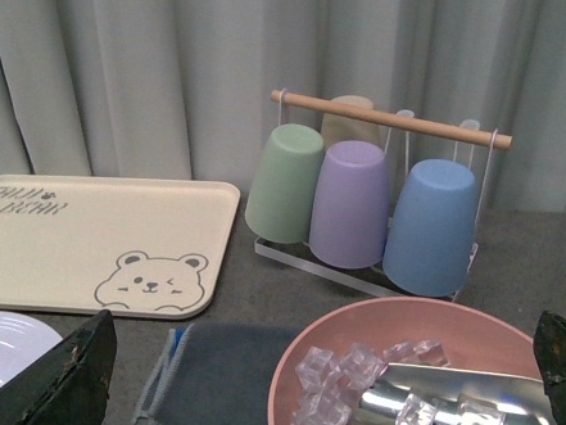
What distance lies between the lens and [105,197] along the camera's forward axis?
27.69 inches

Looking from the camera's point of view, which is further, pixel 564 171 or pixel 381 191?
pixel 564 171

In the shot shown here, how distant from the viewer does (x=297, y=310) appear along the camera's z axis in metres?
0.522

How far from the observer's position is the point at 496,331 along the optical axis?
36.8cm

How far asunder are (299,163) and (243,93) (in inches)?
7.94

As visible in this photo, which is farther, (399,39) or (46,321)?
(399,39)

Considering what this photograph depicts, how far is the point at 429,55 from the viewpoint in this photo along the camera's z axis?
65.3cm

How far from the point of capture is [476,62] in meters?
0.615

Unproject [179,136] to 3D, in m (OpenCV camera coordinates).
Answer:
(-0.140, -0.102, 0.688)

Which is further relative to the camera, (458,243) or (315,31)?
(315,31)

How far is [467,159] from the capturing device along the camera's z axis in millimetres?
532

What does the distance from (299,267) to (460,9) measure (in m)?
0.361

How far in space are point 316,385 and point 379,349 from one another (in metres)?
0.068

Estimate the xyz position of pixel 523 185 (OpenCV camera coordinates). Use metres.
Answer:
(0.332, -0.037, 0.711)

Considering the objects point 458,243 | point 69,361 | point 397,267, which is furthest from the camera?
point 397,267

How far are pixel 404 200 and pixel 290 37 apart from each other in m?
0.272

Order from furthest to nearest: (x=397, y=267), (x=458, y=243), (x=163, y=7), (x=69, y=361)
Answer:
1. (x=163, y=7)
2. (x=397, y=267)
3. (x=458, y=243)
4. (x=69, y=361)

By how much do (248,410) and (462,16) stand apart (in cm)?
50.4

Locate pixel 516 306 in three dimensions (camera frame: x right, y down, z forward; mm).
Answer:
(242, 97, 532)

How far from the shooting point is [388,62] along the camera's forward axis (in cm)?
61.3

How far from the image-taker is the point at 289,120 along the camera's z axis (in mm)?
593

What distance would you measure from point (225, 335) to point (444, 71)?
43.2 centimetres

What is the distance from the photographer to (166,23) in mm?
601
